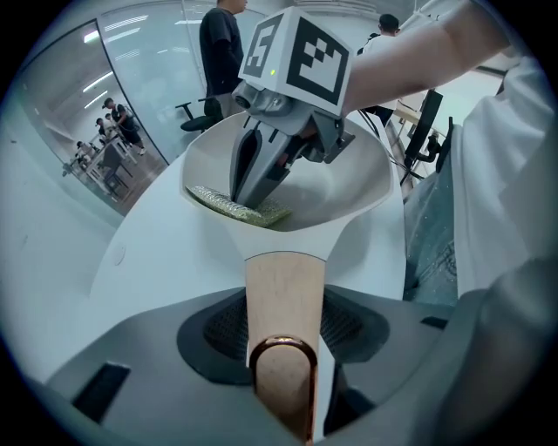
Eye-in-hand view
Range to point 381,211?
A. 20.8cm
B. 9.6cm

A. 20.8cm

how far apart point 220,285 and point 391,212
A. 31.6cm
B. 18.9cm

A. 31.6cm

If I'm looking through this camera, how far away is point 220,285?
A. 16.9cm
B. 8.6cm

A. 16.9cm

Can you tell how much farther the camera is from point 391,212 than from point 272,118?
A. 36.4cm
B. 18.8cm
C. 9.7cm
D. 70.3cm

C. 9.7cm

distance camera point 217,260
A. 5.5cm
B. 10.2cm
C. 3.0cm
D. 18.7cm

D. 18.7cm

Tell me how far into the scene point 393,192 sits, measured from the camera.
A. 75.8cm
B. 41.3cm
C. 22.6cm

C. 22.6cm

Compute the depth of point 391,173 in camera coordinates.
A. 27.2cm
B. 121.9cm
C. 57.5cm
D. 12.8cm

D. 12.8cm

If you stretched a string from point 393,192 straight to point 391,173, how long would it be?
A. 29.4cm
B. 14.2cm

B. 14.2cm

